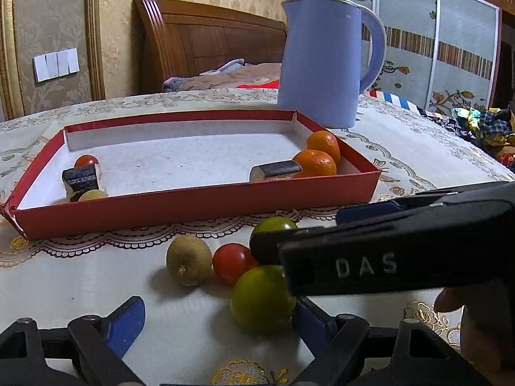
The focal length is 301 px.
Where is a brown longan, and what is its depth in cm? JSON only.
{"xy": [188, 260], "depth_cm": 16.7}
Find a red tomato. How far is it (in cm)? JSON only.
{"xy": [231, 262], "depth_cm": 17.2}
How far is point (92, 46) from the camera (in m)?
0.861
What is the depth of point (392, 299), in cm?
16.6
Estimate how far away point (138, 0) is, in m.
0.949
